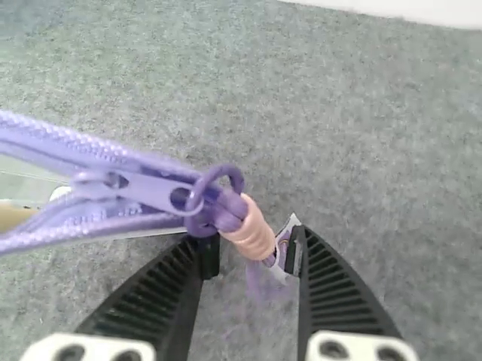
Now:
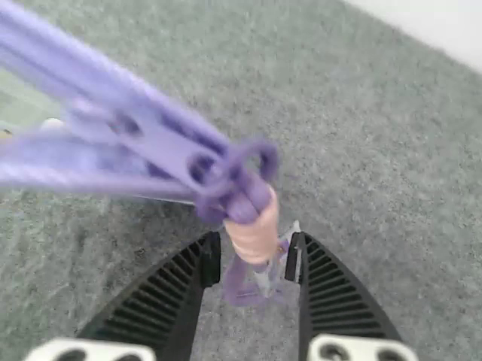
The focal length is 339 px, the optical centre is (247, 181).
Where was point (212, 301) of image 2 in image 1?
[239, 314]
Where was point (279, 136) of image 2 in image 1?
[264, 145]
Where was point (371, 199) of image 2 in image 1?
[367, 178]
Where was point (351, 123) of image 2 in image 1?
[330, 112]
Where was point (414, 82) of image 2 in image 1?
[381, 55]
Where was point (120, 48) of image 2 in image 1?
[104, 109]
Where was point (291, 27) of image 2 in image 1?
[251, 42]
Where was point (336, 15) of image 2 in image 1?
[290, 17]
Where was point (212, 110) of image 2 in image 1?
[197, 140]
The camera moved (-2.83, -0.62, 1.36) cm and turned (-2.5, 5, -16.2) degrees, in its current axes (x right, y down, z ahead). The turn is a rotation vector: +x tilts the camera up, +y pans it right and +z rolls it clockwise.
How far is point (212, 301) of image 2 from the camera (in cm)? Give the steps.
Same point in image 1: (239, 314)
Lens distortion: small
With the camera's turn undone = (239, 314) rotated by (2.5, -5, 16.2) degrees = (175, 287)
Parallax in x = 175 - 212 = -37 px
Pixels from centre = 175 - 247 = -72 px
Depth = (focal length * move right - pixels from centre * move ahead) / parallax = (339 * (-2.83) - (-72) * 1.36) / (-37) = (-959.37 - (-97.92)) / (-37) = -861.45 / (-37) = 23.3 cm
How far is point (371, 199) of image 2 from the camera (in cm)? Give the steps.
Same point in image 1: (367, 178)
Lens distortion: small
With the camera's turn undone = (367, 178) rotated by (2.5, -5, 16.2) degrees = (333, 192)
Parallax in x = 333 - 371 = -38 px
Pixels from centre = 333 - 247 = 86 px
Depth = (focal length * move right - pixels from centre * move ahead) / parallax = (339 * (-2.83) - 86 * 1.36) / (-38) = (-959.37 - 116.96) / (-38) = -1076.33 / (-38) = 28.3 cm
